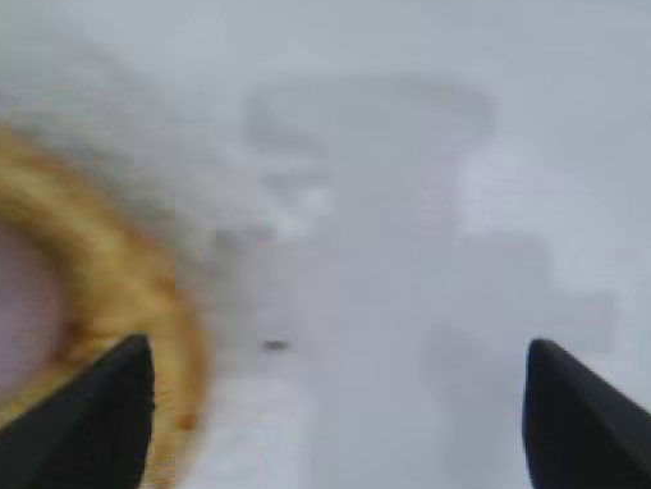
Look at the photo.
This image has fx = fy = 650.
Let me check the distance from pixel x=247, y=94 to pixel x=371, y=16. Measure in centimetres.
5.8
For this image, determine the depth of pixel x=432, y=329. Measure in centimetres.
26.1
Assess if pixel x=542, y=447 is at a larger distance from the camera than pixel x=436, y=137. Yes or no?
no
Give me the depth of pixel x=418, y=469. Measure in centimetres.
26.7
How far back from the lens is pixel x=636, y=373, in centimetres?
25.3
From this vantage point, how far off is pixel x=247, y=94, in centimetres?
26.1
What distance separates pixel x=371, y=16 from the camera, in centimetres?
25.3
